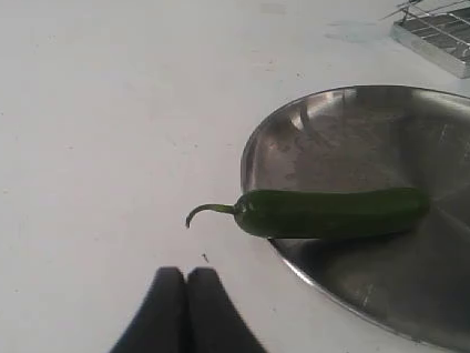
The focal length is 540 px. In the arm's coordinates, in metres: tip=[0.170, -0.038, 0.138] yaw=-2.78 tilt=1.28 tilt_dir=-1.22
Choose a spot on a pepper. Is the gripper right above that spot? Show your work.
Pepper: pixel (330, 212)
Where the gripper would land: below the image
Error right in the image ≈ 0.094 m
Error up in the image ≈ 0.162 m
Image right, in the arm's axes = (cos(yaw), sin(yaw)) = (cos(-2.78), sin(-2.78)) = (-0.935, -0.354)
Image up, in the arm's axes = (-sin(yaw), cos(yaw)) = (0.354, -0.935)
Move = error right × image right + error up × image up = 0.094 × (-0.935, -0.354) + 0.162 × (0.354, -0.935) = (-0.031, -0.185) m
New position = tip + move = (0.170, -0.038) + (-0.031, -0.185) = (0.139, -0.223) m
Length of the move = √((-0.031)² + (-0.185)²) = 0.188 m
Lined up (within 0.02 m)? 0.188 ≥ 0.02, so no
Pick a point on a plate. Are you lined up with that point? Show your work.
Plate: pixel (447, 274)
Where the gripper would land: below the image
Error right in the image ≈ 0.160 m
Error up in the image ≈ 0.138 m
Image right, in the arm's axes = (cos(yaw), sin(yaw)) = (cos(-2.78), sin(-2.78)) = (-0.935, -0.354)
Image up, in the arm's axes = (-sin(yaw), cos(yaw)) = (0.354, -0.935)
Move = error right × image right + error up × image up = 0.160 × (-0.935, -0.354) + 0.138 × (0.354, -0.935) = (-0.101, -0.186) m
New position = tip + move = (0.170, -0.038) + (-0.101, -0.186) = (0.069, -0.224) m
Length of the move = √((-0.101)² + (-0.186)²) = 0.212 m
Lined up (within 0.02 m)? 0.212 ≥ 0.02, so no
